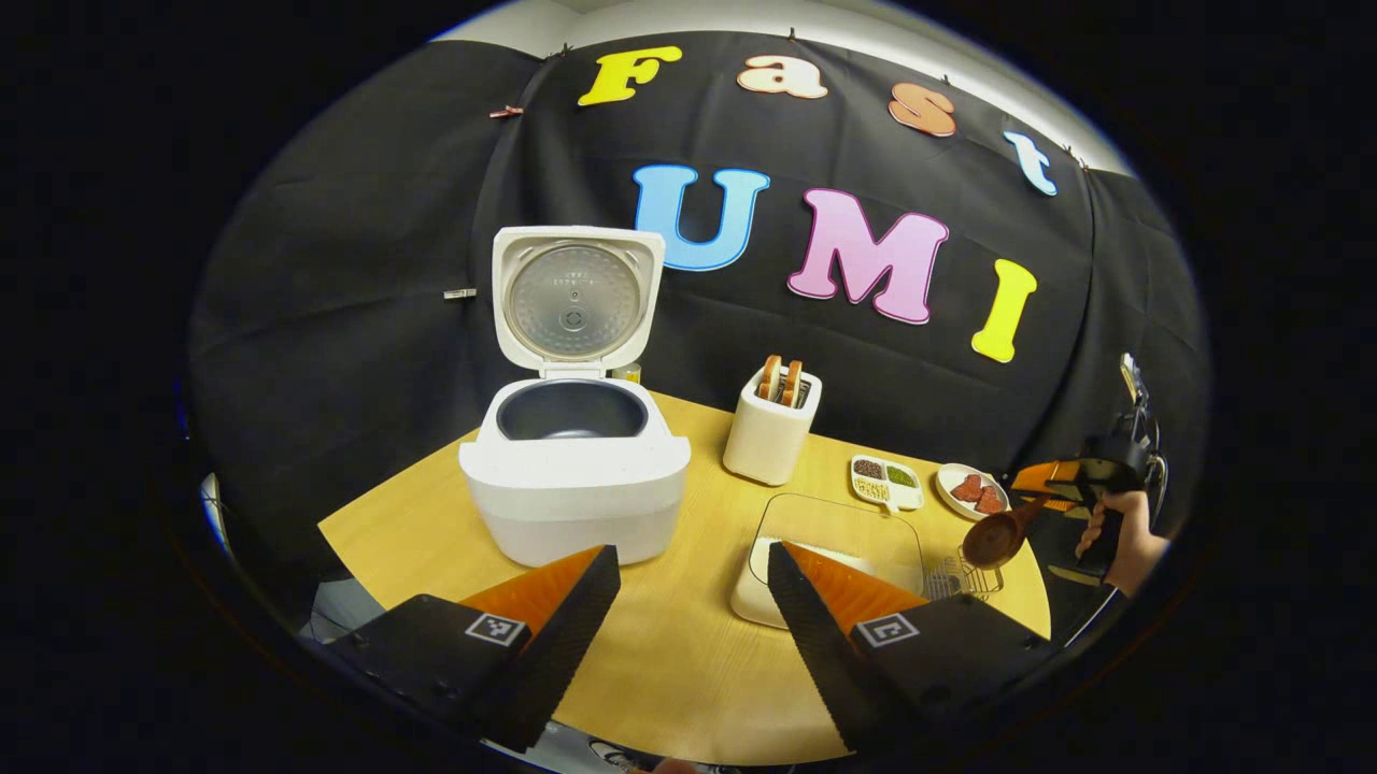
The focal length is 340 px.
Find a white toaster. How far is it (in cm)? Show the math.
Pixel: (769, 435)
Opposite edges: (737, 408), (808, 432)
Apparent size = √((808 - 737)² + (432 - 408)²) = 75 px
Real size ≈ 11.5 cm
Depth = focal length · real size / apparent size = 340 · 11.5 / 75 = 52.1 cm
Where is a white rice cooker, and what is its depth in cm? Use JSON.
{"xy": [576, 484], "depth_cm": 25.8}
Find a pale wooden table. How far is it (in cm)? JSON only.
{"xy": [667, 656], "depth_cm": 25.1}
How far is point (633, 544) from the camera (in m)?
0.316
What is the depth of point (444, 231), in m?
0.662
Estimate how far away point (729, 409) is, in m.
0.805
